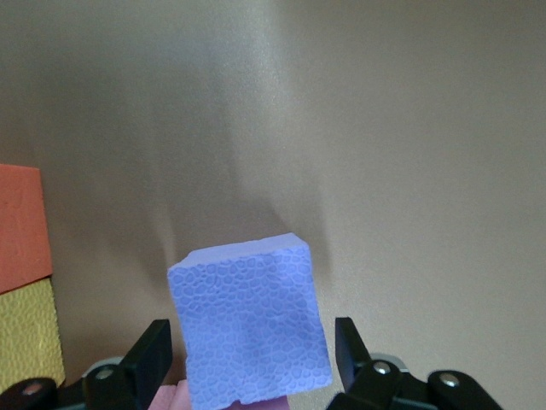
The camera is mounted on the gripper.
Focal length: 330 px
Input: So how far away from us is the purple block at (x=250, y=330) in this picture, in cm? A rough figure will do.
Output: 13 cm
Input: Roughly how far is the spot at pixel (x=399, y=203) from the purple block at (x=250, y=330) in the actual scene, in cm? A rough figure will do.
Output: 12 cm
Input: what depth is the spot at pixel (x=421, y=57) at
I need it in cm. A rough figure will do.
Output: 20 cm
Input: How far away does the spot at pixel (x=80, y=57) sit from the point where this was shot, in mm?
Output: 185 mm
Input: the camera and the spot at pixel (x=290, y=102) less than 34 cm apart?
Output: yes
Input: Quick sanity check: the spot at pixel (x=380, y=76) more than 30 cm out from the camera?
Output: no
